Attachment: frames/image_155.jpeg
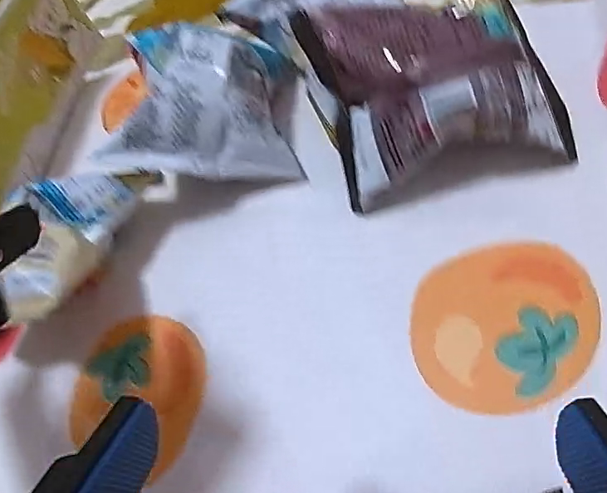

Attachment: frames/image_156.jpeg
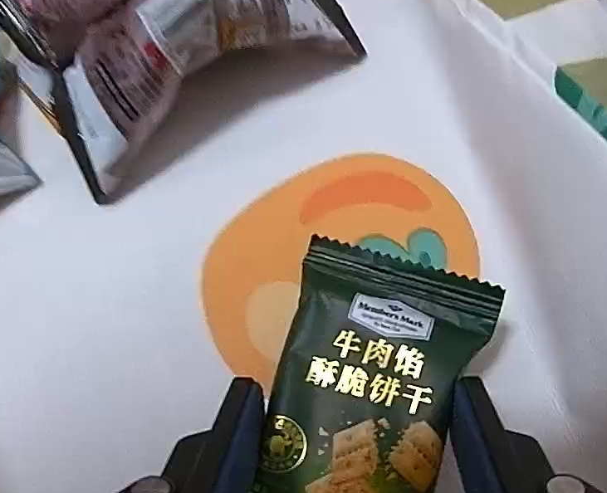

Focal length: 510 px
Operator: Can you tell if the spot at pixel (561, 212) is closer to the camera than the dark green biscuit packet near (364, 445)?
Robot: No
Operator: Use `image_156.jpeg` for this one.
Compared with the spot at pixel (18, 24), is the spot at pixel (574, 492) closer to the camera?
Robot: Yes
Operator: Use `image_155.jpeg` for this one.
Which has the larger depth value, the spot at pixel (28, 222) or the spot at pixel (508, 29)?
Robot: The spot at pixel (508, 29)
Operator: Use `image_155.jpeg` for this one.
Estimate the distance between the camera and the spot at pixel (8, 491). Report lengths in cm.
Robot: Approximately 25.2 centimetres
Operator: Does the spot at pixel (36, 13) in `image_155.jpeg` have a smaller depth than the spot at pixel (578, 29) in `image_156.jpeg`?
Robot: Yes
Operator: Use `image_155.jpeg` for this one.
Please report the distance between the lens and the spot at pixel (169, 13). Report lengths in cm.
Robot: Approximately 78.9 centimetres
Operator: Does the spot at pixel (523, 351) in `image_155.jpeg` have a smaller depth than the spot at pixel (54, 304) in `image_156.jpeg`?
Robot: No
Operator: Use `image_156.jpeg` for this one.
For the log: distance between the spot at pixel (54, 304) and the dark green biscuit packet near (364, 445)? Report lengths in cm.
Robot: Approximately 12.6 centimetres
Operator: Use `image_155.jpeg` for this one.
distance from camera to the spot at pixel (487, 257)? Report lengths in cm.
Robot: Approximately 23.1 centimetres
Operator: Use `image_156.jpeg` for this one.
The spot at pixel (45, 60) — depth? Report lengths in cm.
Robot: Approximately 17.9 centimetres
